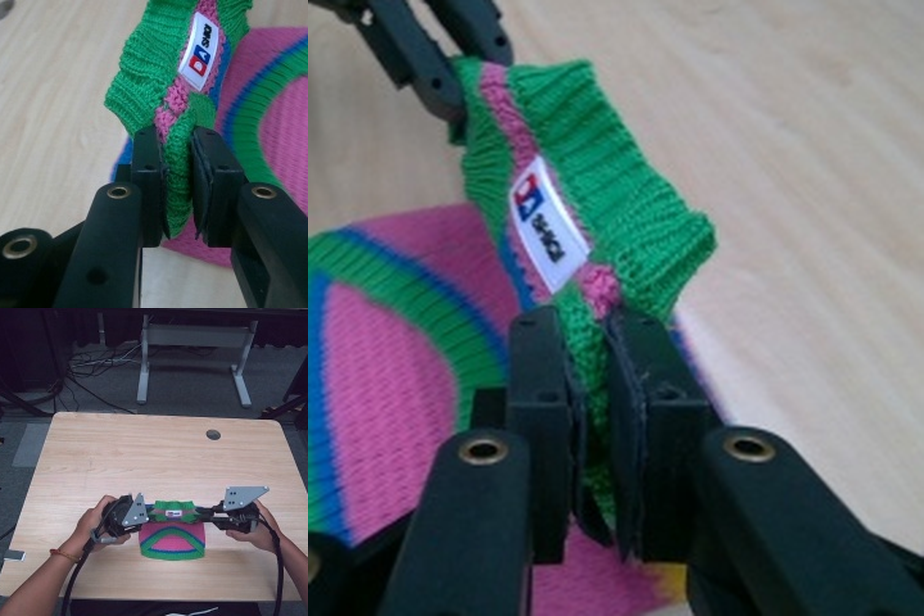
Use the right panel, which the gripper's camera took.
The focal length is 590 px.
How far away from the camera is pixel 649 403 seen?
7.6cm

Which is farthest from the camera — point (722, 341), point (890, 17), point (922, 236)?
point (890, 17)

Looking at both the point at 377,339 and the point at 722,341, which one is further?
the point at 722,341

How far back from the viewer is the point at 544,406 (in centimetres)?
7.5

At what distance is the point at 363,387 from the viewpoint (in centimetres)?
18.7

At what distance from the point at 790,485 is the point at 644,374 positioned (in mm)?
25

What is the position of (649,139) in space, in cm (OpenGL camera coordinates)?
(1.6, 8.6, -30.5)

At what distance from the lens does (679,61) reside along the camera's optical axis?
35.9 centimetres

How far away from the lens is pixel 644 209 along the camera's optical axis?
0.423 feet

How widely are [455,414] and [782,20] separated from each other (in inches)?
14.04

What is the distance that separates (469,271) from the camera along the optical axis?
0.22 metres

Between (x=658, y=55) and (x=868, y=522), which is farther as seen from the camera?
(x=658, y=55)

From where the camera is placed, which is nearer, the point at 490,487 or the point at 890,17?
the point at 490,487

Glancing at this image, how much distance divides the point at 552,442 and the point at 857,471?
0.17 m

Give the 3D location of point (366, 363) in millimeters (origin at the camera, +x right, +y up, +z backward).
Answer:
(-86, -19, -193)

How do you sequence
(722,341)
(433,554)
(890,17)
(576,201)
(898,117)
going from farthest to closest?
(890,17)
(898,117)
(722,341)
(576,201)
(433,554)

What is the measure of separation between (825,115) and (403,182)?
9.23 inches

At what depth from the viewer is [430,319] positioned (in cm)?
20.6

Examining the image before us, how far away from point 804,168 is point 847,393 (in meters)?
0.13

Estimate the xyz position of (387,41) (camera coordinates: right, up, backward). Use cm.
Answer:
(-6.6, 7.7, -16.3)

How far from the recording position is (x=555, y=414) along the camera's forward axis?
7.5 cm

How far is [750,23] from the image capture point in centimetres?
40.0
